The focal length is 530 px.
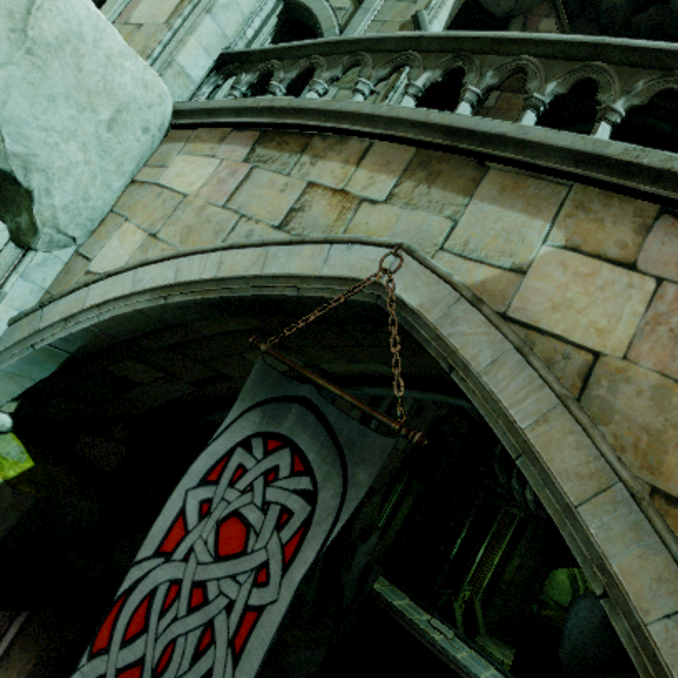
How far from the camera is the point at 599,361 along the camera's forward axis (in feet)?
11.7

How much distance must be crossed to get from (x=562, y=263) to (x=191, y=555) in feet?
12.0

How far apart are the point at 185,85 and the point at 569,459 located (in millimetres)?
6783

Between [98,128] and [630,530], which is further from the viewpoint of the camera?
[98,128]

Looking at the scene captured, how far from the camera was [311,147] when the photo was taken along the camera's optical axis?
18.6 feet

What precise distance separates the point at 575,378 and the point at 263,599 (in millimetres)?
2608

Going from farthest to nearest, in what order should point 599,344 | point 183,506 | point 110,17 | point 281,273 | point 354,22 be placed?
point 354,22
point 110,17
point 281,273
point 183,506
point 599,344

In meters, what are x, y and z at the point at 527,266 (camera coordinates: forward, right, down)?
(4.03, 1.46, -0.57)

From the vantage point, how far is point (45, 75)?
5451mm

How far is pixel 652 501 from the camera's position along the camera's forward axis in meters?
3.17

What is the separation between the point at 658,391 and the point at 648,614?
1.26 meters

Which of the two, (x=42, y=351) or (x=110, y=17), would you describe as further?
(x=110, y=17)

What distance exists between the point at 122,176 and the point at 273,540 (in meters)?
5.10

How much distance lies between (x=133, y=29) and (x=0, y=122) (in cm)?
326

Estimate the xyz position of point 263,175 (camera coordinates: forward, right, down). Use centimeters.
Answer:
(587, -84, -186)

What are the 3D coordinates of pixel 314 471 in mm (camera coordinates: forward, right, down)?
(4118, -175, 976)

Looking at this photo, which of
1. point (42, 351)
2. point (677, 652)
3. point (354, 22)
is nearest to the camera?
point (677, 652)

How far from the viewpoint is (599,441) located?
10.6 feet

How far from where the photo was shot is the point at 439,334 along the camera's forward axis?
4024 mm

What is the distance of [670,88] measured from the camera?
4273 mm

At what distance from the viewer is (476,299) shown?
12.9 feet

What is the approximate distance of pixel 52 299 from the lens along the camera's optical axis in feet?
21.4
